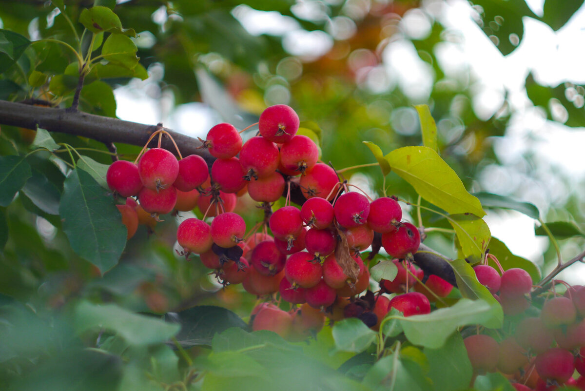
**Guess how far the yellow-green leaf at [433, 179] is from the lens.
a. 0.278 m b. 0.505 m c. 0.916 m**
a

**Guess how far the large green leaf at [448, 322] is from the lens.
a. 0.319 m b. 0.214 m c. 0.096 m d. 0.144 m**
b

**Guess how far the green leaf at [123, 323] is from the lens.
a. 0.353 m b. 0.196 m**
b

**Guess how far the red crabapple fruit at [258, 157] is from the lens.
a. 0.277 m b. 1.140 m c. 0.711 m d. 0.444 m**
a

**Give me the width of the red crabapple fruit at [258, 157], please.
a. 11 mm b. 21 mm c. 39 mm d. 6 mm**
b

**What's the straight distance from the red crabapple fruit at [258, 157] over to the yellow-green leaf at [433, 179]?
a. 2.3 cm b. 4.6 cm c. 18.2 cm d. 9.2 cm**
d

